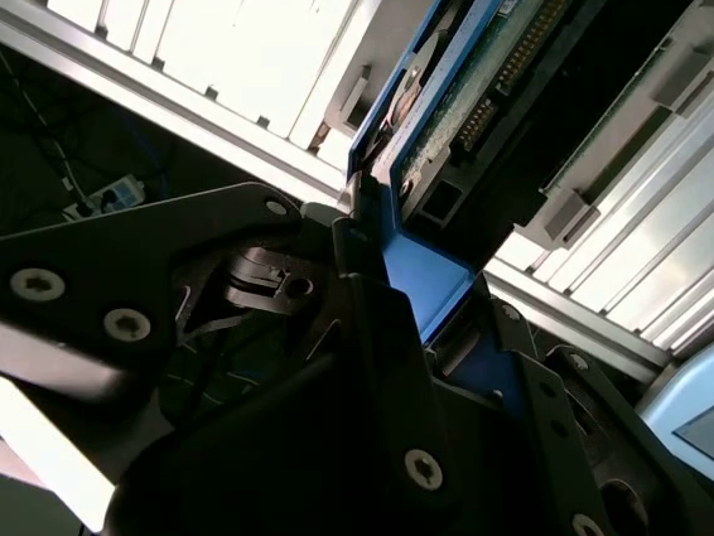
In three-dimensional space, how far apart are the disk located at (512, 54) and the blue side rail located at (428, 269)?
The distance is about 5.4cm.
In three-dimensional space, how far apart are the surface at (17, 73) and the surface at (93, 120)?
The distance is about 18.5cm.
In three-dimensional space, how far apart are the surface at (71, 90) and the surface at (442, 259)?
The distance is about 131.0cm.
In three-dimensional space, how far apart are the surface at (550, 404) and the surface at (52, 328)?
The distance is about 8.2cm.
